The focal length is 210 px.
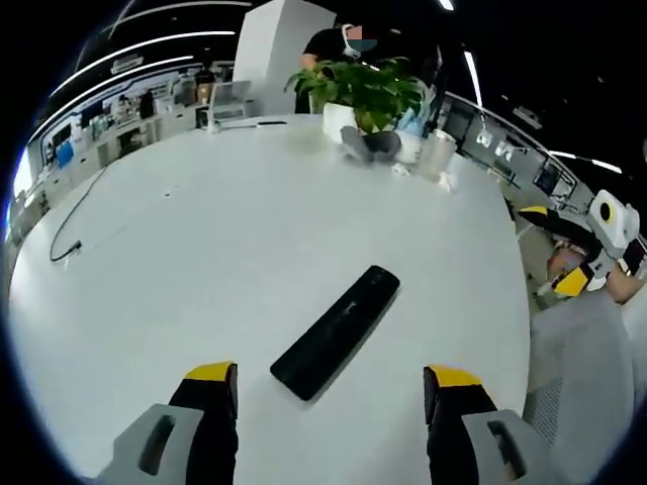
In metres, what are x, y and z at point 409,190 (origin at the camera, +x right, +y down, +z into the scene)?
(0.158, -0.147, 0.423)

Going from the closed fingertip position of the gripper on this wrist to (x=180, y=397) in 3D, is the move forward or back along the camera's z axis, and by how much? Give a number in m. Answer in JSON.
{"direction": "back", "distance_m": 0.066}

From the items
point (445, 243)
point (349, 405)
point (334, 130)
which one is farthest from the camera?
point (334, 130)

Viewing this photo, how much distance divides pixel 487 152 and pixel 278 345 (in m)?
6.267

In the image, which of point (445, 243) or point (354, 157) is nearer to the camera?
point (445, 243)

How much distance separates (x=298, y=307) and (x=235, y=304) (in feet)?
0.195

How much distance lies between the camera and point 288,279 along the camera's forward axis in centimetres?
20.9

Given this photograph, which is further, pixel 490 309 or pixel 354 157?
pixel 354 157

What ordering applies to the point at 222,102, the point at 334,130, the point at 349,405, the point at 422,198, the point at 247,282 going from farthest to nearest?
the point at 222,102
the point at 334,130
the point at 422,198
the point at 247,282
the point at 349,405

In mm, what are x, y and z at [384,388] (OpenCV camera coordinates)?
(39, 104, 148)

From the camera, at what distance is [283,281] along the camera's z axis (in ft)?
0.676

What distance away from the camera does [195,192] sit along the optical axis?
290mm

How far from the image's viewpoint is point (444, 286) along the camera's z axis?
24.1 centimetres

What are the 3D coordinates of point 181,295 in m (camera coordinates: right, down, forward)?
(-0.150, 0.035, 0.167)

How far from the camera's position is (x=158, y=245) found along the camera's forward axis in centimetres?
20.1

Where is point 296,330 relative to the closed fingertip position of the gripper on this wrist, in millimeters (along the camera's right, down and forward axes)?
(-30, 10, 48)

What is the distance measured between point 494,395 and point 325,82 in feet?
2.220

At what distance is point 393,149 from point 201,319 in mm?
553

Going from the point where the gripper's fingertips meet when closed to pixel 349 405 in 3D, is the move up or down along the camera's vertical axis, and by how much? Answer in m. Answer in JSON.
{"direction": "down", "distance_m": 0.060}

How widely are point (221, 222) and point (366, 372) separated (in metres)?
0.241

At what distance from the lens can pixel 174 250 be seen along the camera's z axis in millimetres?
202

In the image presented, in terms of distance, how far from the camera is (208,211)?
10.24 inches

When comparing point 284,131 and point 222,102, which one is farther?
point 222,102

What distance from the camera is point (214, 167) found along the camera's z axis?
36.3 cm

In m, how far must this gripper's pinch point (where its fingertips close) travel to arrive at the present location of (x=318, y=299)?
0.077

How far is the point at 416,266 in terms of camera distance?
0.256 m

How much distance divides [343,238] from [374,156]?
0.363 metres
